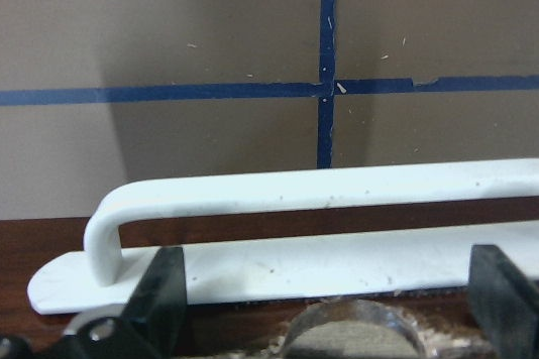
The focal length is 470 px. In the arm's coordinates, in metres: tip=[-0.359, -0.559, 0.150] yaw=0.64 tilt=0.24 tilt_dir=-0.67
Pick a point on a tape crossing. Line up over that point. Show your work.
Tape crossing: at (326, 87)
Where the gripper would land: (298, 95)
Gap right in the picture ≈ 0.017 m
Gap up in the picture ≈ 0.005 m
Picture right, in the arm's axes = (cos(yaw), sin(yaw)) = (cos(0.64), sin(0.64)) = (0.802, 0.597)
Picture up, in the arm's axes = (-sin(yaw), cos(yaw)) = (-0.597, 0.802)
Move = gap right * picture right + gap up * picture up = 0.017 * (0.802, 0.597) + 0.005 * (-0.597, 0.802) = (0.011, 0.014) m
Target = tip + move = (-0.359, -0.559) + (0.011, 0.014) = (-0.348, -0.545) m
Length of the move = sqrt(0.011^2 + 0.014^2) = 0.018 m
Already lined up (within 0.02 m)? 0.018 < 0.02, so yes
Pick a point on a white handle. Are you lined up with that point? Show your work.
White handle: at (334, 187)
Where the gripper would land: (298, 95)
Gap right in the picture ≈ 0.002 m
Gap up in the picture ≈ 0.025 m (as if seen from straight overhead; perspective puts the point's pixel below the landing spot)
Picture right, in the arm's axes = (cos(yaw), sin(yaw)) = (cos(0.64), sin(0.64)) = (0.802, 0.597)
Picture up, in the arm's axes = (-sin(yaw), cos(yaw)) = (-0.597, 0.802)
Move = gap right * picture right + gap up * picture up = 0.002 * (0.802, 0.597) + 0.025 * (-0.597, 0.802) = (-0.013, 0.021) m
Target = tip + move = (-0.359, -0.559) + (-0.013, 0.021) = (-0.372, -0.538) m
Length of the move = sqrt((-0.013)^2 + 0.021^2) = 0.025 m
Lined up (within 0.02 m)? 0.025 >= 0.02, so no
